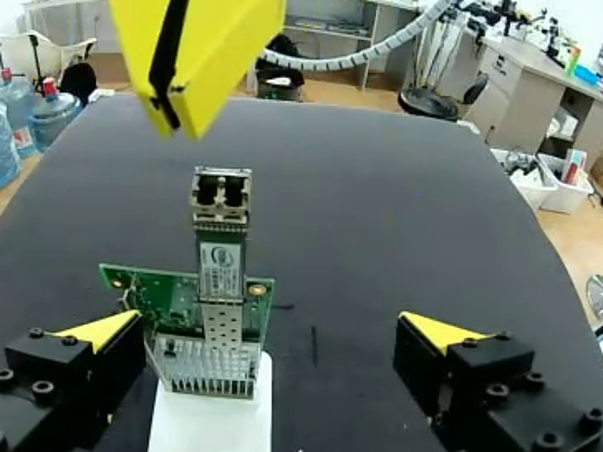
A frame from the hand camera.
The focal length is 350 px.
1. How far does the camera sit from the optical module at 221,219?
4.1 in
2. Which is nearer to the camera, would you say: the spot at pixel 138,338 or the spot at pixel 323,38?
The spot at pixel 138,338
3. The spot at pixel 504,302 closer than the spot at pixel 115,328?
No
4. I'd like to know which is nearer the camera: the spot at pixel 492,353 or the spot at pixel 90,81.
The spot at pixel 492,353
